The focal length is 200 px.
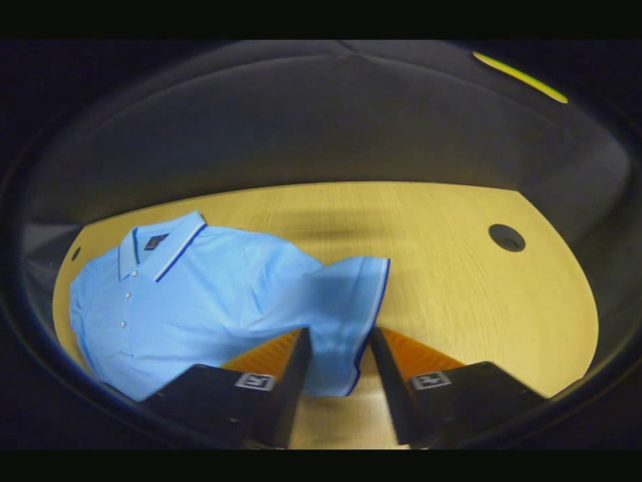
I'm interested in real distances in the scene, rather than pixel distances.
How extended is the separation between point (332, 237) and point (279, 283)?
0.08 meters

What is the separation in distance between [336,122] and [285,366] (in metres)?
0.26

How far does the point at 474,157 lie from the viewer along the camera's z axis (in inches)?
8.20

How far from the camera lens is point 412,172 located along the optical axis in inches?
10.67

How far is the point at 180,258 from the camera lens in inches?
8.43

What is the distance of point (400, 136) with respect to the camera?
20.7 centimetres

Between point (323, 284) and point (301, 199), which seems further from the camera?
point (301, 199)

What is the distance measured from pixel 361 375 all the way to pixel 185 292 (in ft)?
0.66

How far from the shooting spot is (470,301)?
0.464ft

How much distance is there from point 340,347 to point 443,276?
0.395ft

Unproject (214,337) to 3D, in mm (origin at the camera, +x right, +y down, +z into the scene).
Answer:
(-102, 96, 144)

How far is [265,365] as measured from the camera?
8.2 centimetres

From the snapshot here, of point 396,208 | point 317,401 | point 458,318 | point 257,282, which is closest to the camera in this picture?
point 317,401

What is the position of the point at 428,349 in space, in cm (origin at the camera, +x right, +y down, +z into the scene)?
(6.3, 7.2, 9.0)

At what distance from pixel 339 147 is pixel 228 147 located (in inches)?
5.96

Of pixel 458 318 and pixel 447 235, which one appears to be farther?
pixel 447 235

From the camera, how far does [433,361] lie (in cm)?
7.4

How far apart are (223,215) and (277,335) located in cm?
21.8

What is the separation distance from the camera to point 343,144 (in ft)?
0.76

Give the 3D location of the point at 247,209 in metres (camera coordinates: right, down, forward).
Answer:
(-0.105, -0.053, 0.274)

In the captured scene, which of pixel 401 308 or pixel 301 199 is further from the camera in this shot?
pixel 301 199

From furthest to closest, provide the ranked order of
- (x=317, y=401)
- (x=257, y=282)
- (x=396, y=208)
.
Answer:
(x=396, y=208)
(x=257, y=282)
(x=317, y=401)

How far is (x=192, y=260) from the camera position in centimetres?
21.1
